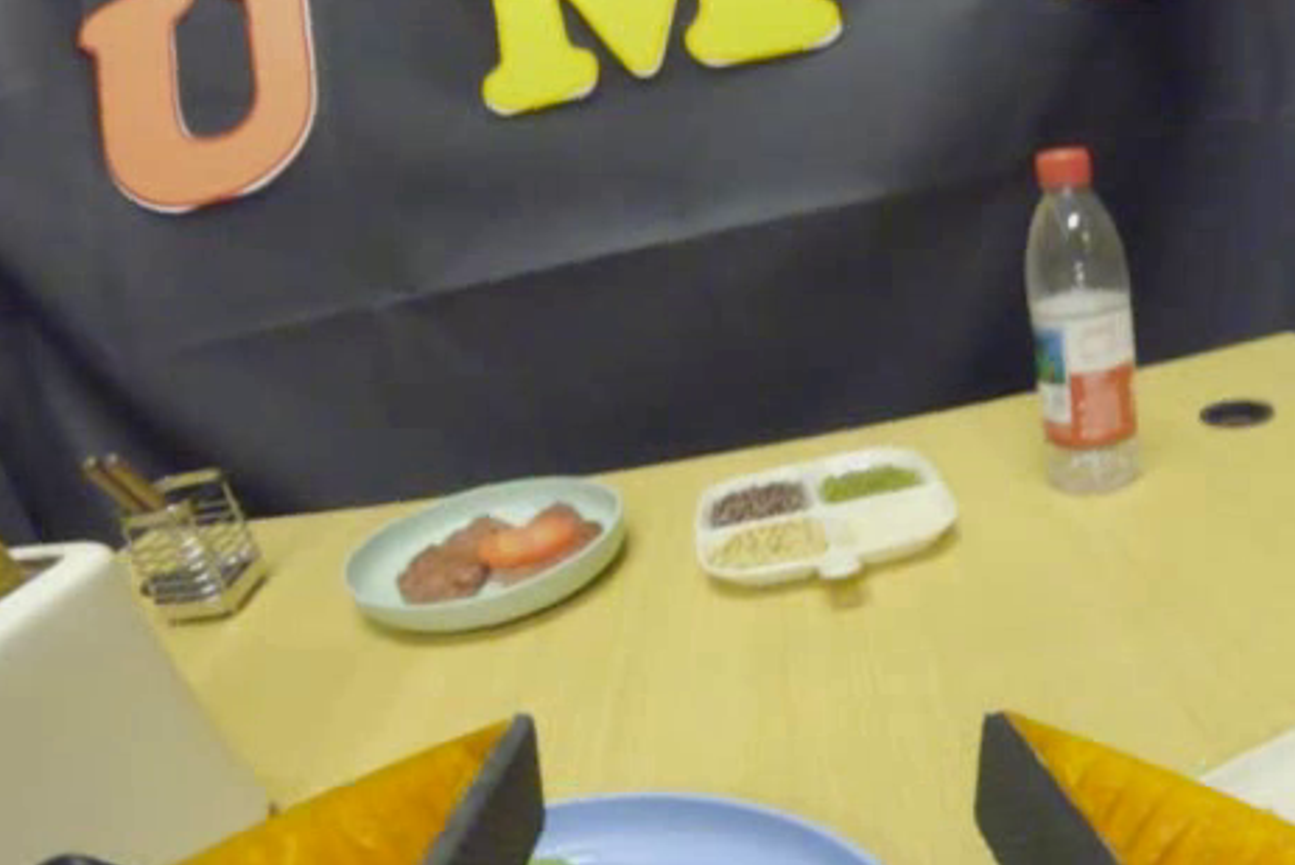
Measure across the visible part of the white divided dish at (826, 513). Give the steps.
True size ≈ 16.7 cm
Edge pixels: (694, 550), (951, 493)
Size in pixels = sqrt((951 - 694)^2 + (550 - 493)^2) = 263 px
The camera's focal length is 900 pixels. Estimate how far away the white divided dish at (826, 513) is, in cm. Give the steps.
Distance from the camera = focal length * true size / size in pixels = 900 * 16.7 / 263 = 57.1 cm
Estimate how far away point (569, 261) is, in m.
0.849
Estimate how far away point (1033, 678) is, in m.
0.356
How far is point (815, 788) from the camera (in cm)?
30.8
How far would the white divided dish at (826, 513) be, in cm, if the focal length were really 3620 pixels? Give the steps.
Distance from the camera = focal length * true size / size in pixels = 3620 * 16.7 / 263 = 229.9 cm
